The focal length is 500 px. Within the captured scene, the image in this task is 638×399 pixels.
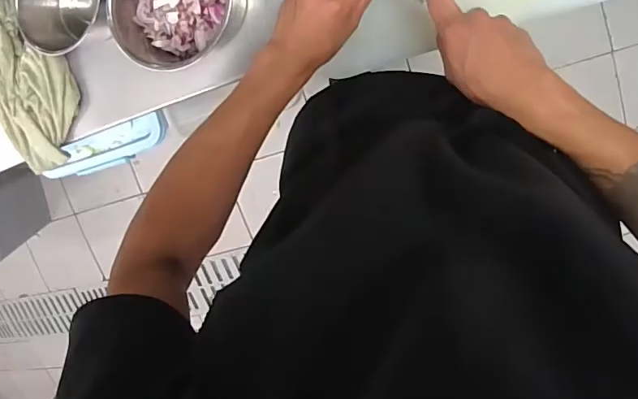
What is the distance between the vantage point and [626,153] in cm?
34.5

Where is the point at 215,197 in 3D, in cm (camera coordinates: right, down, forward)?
(-8.9, 0.0, 42.8)

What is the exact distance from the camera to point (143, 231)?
1.271ft

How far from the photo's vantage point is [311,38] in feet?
1.44

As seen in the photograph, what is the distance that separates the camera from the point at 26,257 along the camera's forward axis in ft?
6.05

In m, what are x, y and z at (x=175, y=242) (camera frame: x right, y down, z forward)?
(-0.117, 0.037, 0.396)

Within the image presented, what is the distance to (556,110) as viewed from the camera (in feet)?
1.18

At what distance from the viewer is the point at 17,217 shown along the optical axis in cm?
137.8

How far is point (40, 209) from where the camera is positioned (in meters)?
1.49

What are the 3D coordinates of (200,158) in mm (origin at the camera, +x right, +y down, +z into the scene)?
(-100, -32, 413)

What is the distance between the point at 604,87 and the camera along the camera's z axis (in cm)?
127.5

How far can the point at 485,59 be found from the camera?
1.256 feet
